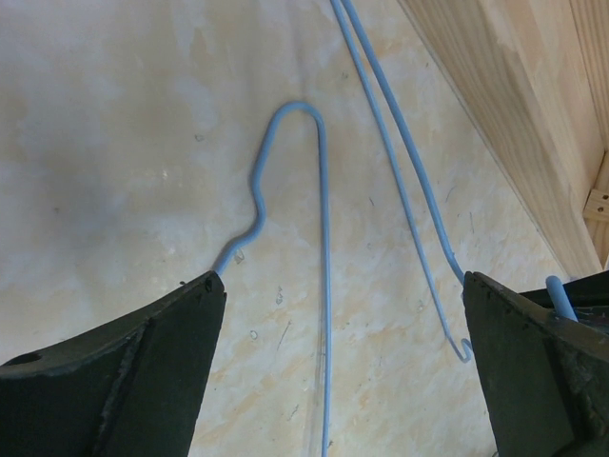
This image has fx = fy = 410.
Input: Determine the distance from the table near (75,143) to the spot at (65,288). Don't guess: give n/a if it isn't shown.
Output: 5.6 cm
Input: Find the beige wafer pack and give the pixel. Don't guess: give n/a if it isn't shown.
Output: n/a
